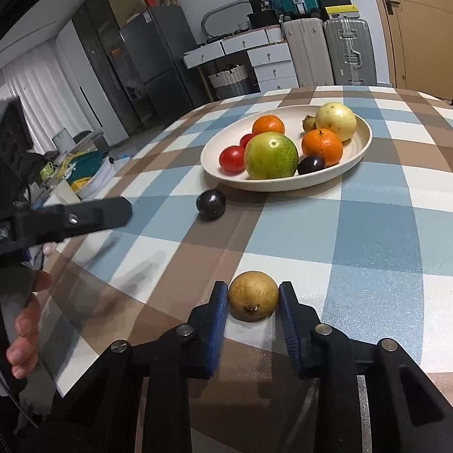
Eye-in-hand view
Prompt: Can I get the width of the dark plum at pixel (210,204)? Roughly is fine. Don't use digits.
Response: three centimetres

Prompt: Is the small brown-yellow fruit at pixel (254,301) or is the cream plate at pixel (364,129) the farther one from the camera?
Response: the cream plate

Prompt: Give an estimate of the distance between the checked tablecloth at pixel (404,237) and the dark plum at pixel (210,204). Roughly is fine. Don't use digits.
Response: eighteen centimetres

